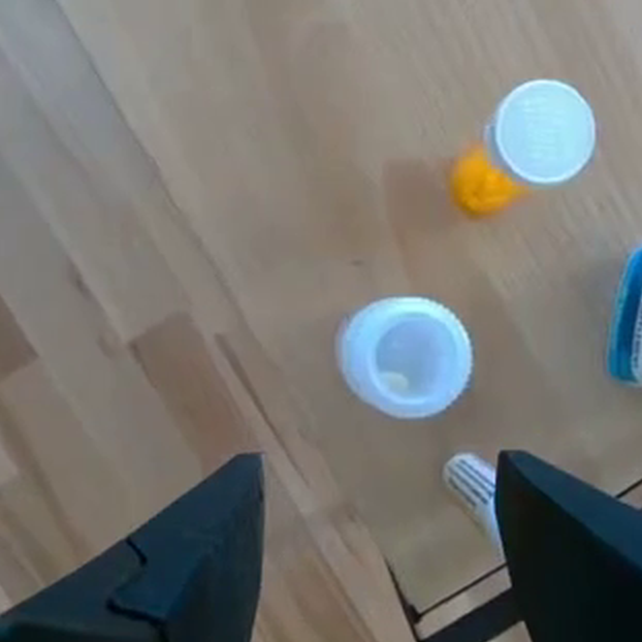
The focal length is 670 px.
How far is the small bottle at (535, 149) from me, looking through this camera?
17.0 centimetres.
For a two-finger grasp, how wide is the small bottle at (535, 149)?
2.3 centimetres.
